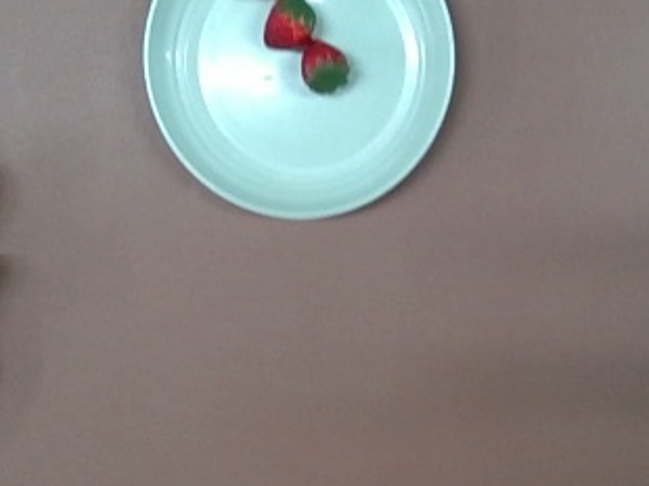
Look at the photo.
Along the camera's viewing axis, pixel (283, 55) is 55.0 cm out.
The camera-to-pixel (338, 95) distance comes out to 55.0 cm.
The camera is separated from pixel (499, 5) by 54.3 cm.
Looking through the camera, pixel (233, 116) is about 55.5 cm away.
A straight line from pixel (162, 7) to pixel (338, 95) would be 12.5 cm long.
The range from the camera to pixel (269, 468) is 59.1 cm.
